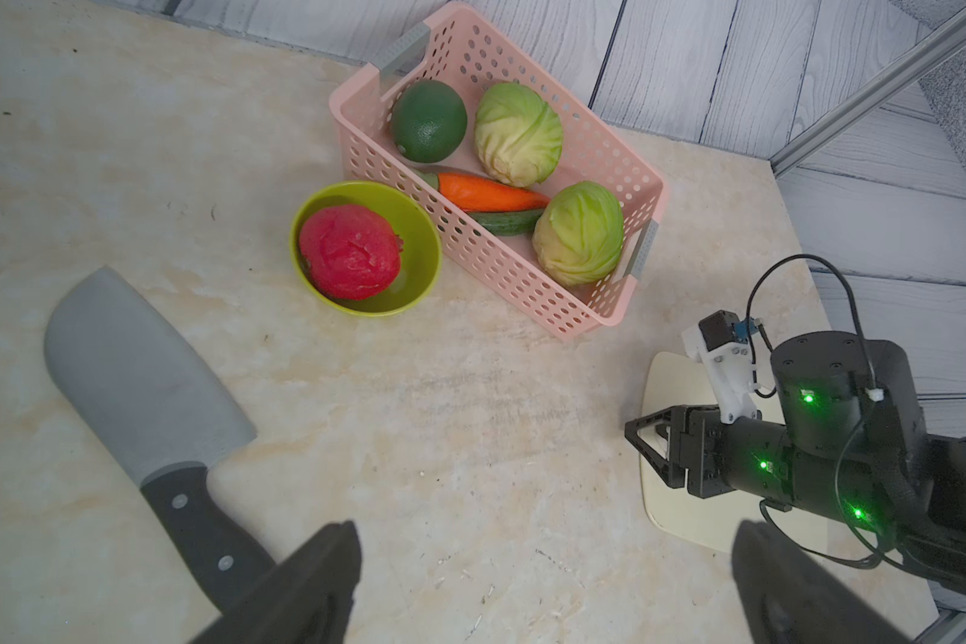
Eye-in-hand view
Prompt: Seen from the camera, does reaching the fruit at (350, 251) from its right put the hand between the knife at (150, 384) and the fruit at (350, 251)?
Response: no

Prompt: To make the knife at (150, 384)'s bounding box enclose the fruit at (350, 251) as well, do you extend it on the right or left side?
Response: right

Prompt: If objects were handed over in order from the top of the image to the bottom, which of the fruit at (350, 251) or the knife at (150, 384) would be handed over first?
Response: the fruit

